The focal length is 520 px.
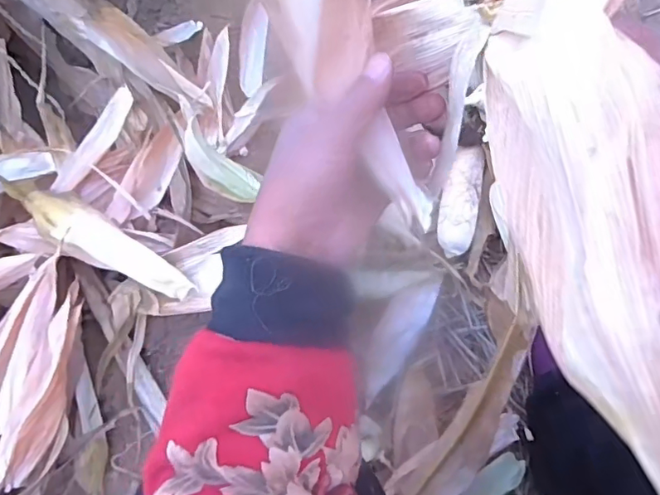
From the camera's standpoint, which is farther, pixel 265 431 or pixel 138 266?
pixel 138 266

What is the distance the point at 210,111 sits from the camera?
71.4cm

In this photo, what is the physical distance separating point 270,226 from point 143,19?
2.691 feet

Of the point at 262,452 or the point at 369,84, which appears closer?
the point at 262,452

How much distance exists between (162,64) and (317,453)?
0.558 metres

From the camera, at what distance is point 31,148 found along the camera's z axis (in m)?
0.672

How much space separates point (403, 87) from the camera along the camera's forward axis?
0.991 feet

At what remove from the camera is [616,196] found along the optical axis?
0.118m

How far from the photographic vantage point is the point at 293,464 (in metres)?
0.253

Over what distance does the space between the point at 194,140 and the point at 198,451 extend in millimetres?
435

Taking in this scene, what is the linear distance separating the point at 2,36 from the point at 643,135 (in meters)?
0.814

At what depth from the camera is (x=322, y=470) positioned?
0.268m

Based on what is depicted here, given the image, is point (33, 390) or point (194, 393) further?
point (33, 390)

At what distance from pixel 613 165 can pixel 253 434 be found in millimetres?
195

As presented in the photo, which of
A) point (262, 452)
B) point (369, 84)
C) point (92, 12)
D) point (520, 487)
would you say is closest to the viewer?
point (262, 452)

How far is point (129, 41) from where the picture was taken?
624 millimetres

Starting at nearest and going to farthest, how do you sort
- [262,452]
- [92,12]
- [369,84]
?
[262,452] < [369,84] < [92,12]

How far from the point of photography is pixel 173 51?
77.9cm

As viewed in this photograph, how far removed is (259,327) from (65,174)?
19.81 inches

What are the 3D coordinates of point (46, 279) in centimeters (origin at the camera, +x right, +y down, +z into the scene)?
(-31.4, 3.1, 60.3)

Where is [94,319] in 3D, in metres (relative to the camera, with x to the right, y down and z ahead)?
(-0.309, 0.089, 0.717)

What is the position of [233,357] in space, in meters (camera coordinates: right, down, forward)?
(-0.045, 0.050, 0.258)

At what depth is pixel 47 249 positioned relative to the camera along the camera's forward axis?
2.099ft
